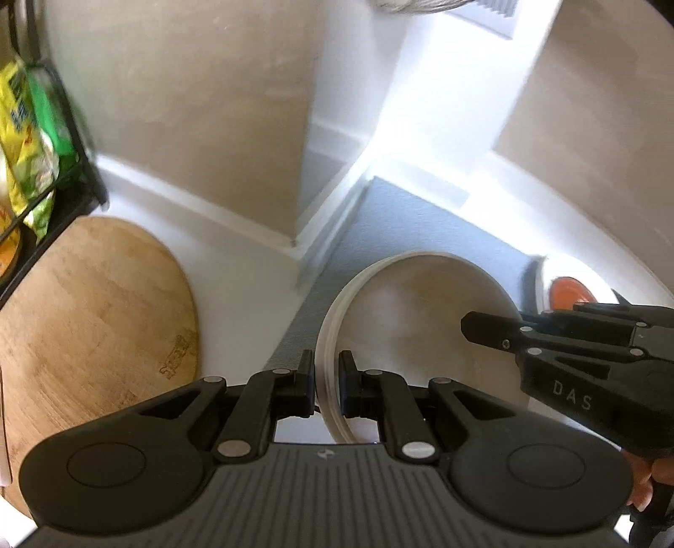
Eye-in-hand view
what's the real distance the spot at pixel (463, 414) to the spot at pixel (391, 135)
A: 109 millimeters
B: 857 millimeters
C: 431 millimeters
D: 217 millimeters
C: 431 millimeters
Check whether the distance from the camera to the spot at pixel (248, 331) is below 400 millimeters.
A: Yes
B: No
A: Yes
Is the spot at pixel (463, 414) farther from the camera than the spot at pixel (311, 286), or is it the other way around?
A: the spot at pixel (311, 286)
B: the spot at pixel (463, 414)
A: the spot at pixel (311, 286)
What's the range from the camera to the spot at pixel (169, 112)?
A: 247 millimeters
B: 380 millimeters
A: 247 millimeters
